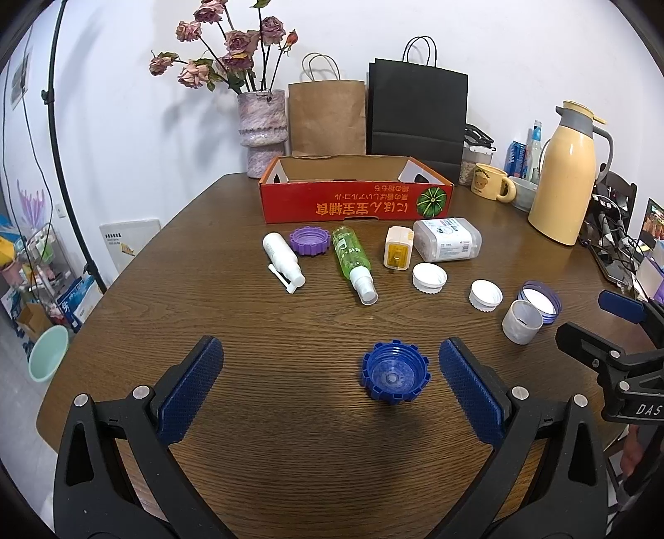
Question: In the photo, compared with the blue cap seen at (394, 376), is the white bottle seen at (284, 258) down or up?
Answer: Up.

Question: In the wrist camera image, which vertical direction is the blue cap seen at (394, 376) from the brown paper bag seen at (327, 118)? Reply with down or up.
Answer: Down.

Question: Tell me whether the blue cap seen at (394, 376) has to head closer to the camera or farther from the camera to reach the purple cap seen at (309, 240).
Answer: Farther.

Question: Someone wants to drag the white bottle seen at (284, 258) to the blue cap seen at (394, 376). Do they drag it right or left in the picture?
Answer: Right.

